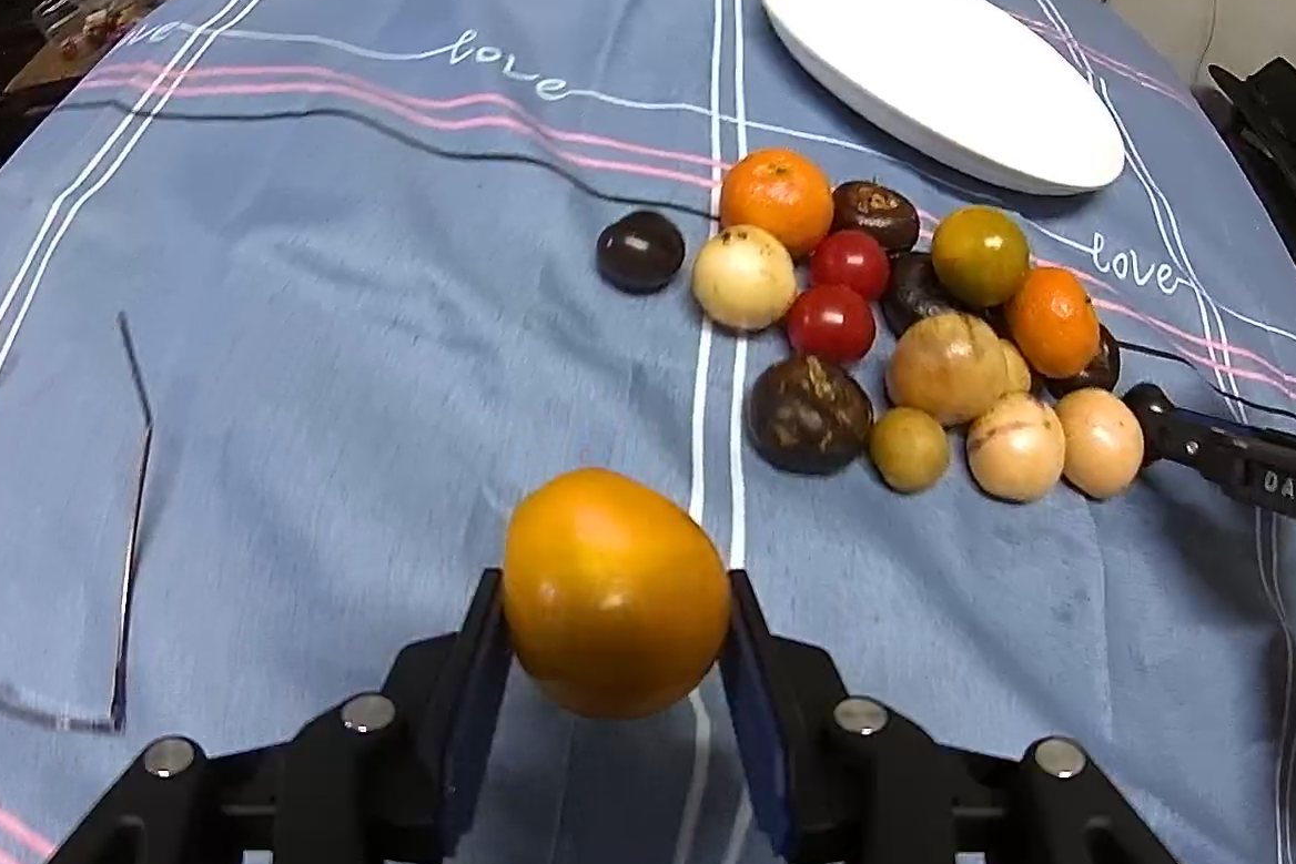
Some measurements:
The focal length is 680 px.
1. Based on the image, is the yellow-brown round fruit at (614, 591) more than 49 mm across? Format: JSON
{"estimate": false}
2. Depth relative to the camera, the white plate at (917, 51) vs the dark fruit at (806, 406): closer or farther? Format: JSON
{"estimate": "farther"}
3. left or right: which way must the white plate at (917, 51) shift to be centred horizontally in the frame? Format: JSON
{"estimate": "left"}
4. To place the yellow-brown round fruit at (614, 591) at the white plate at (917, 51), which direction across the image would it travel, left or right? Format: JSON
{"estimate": "right"}
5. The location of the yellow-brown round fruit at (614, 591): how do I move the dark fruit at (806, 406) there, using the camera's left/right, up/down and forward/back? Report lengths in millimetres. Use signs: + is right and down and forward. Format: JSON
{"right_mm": -62, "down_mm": 27, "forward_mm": -116}
